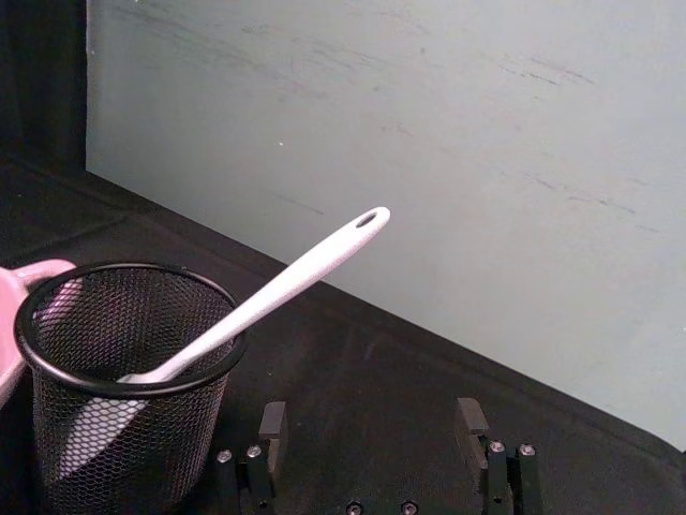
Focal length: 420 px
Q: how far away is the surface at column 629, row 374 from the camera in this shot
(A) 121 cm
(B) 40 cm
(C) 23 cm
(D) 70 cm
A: D
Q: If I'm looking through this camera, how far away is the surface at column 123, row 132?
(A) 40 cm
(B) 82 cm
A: B
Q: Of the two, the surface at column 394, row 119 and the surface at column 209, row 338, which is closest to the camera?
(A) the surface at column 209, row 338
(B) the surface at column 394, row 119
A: A
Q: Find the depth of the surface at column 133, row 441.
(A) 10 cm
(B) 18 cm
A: B
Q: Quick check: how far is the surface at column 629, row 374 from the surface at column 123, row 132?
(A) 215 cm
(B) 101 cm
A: B
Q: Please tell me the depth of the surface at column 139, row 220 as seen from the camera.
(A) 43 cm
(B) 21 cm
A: A
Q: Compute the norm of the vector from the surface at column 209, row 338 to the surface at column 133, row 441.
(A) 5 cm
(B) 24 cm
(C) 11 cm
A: A
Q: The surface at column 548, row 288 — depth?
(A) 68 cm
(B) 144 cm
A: A
